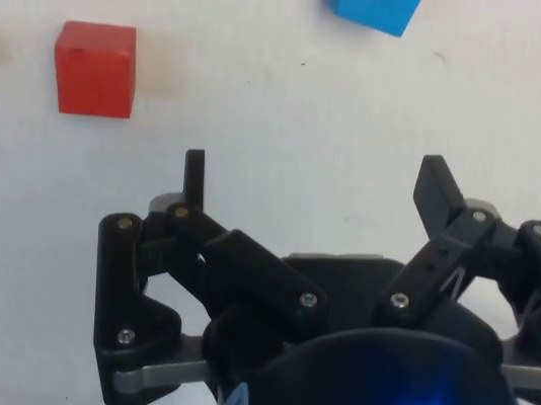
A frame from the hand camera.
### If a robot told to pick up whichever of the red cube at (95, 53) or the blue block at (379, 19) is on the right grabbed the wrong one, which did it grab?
the red cube

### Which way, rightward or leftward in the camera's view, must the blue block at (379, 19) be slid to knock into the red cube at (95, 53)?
leftward

